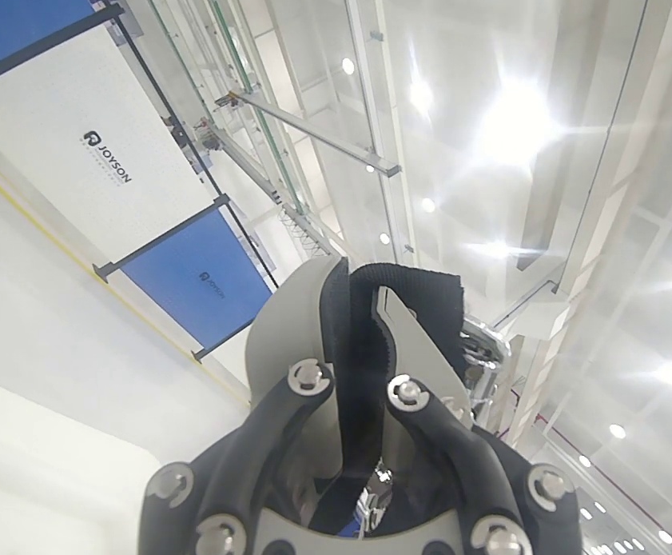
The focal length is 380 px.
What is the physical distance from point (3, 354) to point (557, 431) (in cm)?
884.7

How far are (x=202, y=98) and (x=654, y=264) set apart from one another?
740.9cm

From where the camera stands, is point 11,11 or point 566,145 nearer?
point 11,11

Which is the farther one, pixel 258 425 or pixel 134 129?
pixel 134 129

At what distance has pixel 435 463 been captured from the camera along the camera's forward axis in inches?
3.07

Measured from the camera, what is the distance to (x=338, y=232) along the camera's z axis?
780.9 centimetres

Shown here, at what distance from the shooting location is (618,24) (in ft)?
9.63

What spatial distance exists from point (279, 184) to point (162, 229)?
15.347 feet

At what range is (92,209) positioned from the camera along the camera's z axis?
2856 millimetres

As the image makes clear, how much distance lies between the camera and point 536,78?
3.48m

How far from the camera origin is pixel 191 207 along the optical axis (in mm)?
3175

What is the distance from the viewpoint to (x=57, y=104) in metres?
2.46

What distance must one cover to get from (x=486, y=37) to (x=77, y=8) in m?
3.37

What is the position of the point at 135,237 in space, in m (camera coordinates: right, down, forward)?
(-1.576, -0.310, 3.084)

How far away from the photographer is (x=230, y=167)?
744.9cm

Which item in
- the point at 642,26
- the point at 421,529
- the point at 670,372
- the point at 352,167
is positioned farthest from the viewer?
the point at 352,167

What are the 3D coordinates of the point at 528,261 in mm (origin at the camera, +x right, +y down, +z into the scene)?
(2701, -224, 5173)
